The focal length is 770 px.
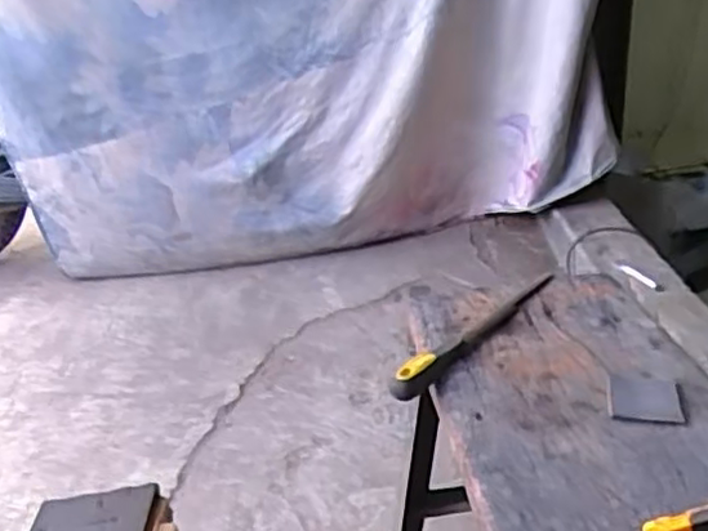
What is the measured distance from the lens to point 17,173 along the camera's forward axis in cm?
188.8

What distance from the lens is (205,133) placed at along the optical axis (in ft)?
6.020

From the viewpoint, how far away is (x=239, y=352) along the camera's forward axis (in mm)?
1628

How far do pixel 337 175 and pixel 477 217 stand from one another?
40.2 centimetres

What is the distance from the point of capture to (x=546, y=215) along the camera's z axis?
1908 millimetres

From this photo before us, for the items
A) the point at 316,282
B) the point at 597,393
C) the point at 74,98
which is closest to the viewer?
the point at 597,393

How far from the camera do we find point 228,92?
181.5 centimetres

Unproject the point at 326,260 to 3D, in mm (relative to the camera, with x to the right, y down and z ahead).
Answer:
(-74, -12, 2072)

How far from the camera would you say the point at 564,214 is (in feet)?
6.173

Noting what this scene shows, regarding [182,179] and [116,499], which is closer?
[116,499]

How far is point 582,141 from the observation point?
1.786 meters

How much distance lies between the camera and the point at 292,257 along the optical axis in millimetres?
2013

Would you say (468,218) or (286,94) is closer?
(286,94)

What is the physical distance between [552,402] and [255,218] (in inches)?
52.05

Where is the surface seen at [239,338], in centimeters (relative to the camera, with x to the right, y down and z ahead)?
(-25.6, 16.2, 170.2)

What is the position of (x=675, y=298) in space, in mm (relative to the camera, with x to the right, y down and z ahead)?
(592, 61, 1468)

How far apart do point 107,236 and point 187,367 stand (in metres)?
0.506

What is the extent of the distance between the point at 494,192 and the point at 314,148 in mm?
470

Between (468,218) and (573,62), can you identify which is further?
(468,218)

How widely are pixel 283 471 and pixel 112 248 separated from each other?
88.7 cm

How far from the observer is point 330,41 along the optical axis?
5.785 feet

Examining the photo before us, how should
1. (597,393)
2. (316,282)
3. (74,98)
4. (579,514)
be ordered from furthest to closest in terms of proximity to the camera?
1. (316,282)
2. (74,98)
3. (597,393)
4. (579,514)

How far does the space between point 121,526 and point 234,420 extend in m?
0.674
